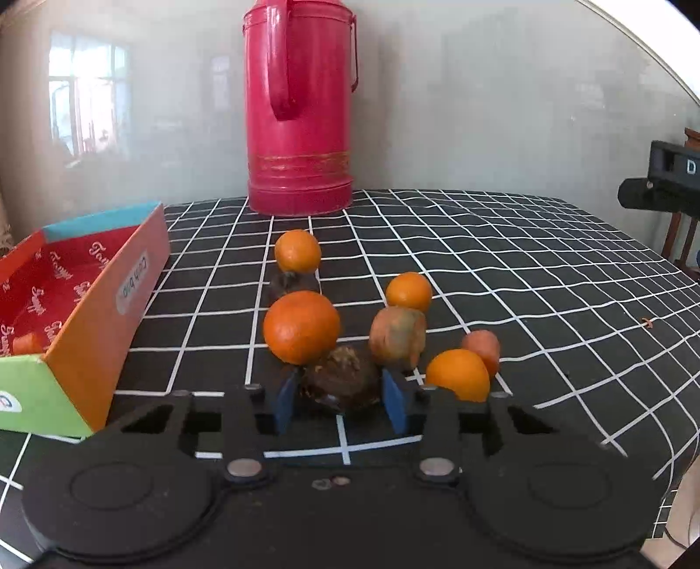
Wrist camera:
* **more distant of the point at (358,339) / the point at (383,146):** the point at (383,146)
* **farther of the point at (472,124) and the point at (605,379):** the point at (472,124)
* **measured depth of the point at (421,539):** 4cm
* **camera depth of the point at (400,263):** 29cm
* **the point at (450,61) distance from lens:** 44cm
